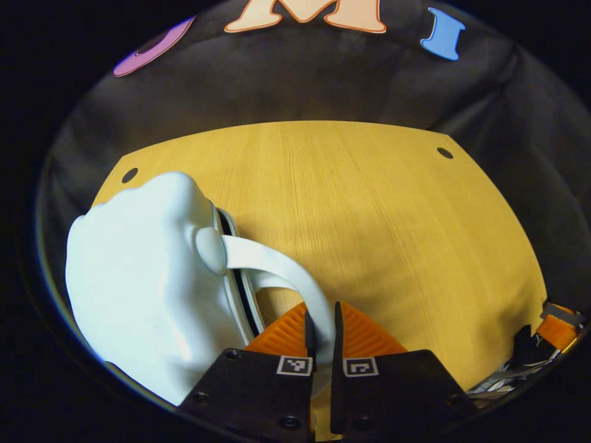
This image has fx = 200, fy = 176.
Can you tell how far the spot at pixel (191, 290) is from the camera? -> around 4.8 inches
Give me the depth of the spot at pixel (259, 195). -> around 12.6 inches
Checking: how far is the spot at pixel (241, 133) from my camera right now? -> around 17.2 inches
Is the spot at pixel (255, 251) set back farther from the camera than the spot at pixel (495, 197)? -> no
